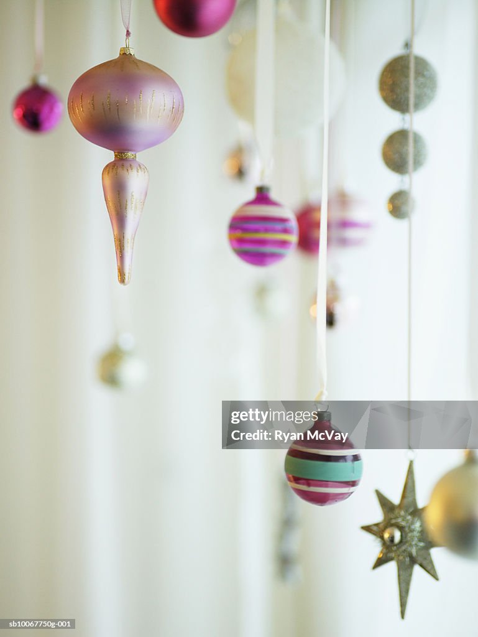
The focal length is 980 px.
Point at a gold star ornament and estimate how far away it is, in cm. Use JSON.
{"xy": [403, 537], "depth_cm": 71.6}
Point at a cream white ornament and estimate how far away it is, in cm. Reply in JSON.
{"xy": [288, 77], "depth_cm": 84.9}
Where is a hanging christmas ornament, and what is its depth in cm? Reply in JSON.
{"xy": [405, 103], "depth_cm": 77.5}
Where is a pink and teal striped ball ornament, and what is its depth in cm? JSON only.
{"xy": [322, 467], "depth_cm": 67.0}
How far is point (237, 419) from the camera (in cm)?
79.1
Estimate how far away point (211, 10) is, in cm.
75.9
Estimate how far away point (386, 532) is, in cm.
72.0
